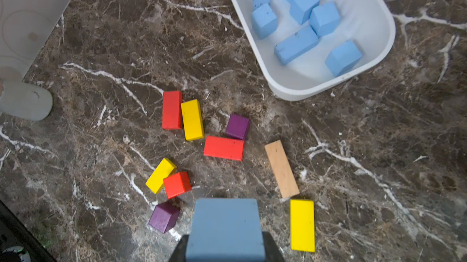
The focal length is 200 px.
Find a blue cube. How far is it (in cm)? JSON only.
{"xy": [225, 252], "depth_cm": 7.3}
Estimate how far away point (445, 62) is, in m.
0.28
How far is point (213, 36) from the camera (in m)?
0.35
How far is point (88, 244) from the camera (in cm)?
33.7
